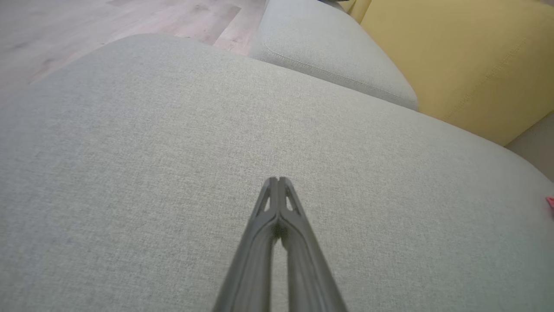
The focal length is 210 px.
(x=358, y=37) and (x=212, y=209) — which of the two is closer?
(x=212, y=209)

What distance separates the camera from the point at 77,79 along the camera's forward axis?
0.807 ft

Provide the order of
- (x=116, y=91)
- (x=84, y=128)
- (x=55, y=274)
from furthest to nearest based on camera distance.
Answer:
1. (x=116, y=91)
2. (x=84, y=128)
3. (x=55, y=274)

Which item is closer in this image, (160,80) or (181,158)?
(181,158)

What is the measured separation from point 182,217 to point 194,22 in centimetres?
168.7

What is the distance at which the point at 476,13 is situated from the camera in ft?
1.95

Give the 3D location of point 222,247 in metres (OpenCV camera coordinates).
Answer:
(-0.044, 0.066, 0.168)

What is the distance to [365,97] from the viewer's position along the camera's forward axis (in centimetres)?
43.2

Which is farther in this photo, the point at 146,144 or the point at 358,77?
the point at 358,77

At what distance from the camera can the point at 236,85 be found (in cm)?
31.4

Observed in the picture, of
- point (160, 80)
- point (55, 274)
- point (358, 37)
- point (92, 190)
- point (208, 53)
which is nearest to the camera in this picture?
point (55, 274)

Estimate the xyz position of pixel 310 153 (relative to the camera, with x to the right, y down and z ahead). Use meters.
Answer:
(0.041, -0.015, 0.257)

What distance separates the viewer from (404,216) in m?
0.24

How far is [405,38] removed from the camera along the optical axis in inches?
34.61

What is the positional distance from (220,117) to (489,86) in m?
0.73

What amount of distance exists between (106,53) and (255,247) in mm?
390

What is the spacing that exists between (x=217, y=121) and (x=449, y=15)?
920 mm

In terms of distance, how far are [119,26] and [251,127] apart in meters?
1.38

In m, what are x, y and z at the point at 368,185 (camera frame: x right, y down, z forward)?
(0.109, 0.024, 0.250)

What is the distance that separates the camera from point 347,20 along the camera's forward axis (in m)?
1.15

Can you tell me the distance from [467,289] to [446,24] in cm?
87.0

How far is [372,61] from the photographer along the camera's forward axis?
69.3 centimetres

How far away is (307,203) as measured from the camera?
21.2cm
